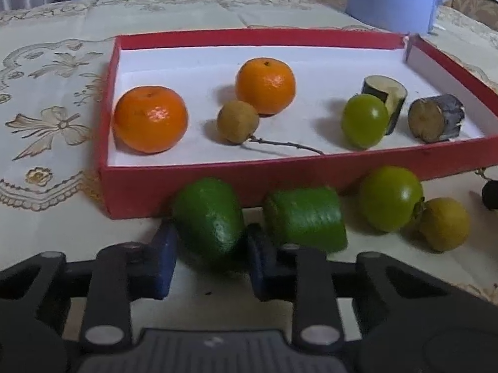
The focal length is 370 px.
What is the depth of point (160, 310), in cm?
13.7
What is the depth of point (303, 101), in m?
0.287
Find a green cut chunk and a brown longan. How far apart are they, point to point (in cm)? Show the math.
Green cut chunk: at (308, 220), depth ≈ 14.2 cm
Brown longan: at (237, 122), depth ≈ 22.5 cm
Offset in the image plane ≈ 4.9 cm
Depth offset = 22.5 - 14.2 = 8.3 cm
Total distance = sqrt(offset in the image plane^2 + depth offset^2) = sqrt(4.9^2 + 8.3^2) = 9.6 cm
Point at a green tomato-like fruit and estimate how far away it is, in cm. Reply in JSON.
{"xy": [392, 199], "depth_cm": 16.5}
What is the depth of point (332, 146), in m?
0.237
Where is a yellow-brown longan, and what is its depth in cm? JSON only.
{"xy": [443, 224], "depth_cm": 15.5}
